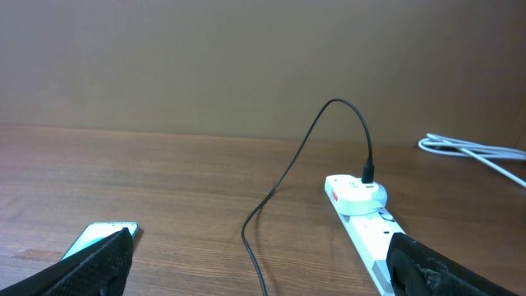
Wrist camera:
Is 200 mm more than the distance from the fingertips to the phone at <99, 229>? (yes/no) No
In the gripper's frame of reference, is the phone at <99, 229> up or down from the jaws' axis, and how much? Down by 169 mm
